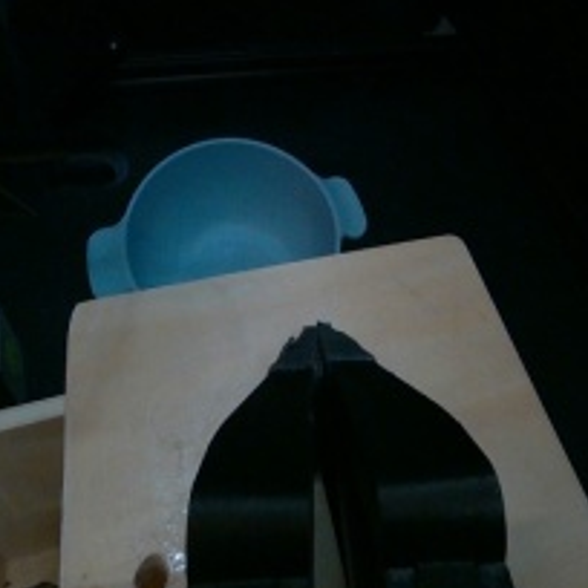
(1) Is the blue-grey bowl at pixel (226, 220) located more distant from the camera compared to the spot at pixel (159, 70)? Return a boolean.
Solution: False
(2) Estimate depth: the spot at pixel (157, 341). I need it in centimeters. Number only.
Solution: 14.6
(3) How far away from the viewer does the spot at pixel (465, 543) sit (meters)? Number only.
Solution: 0.070
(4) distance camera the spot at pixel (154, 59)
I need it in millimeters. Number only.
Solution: 375
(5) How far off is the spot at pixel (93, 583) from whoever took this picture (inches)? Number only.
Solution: 4.4
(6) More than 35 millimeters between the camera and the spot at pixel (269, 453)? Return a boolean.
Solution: True
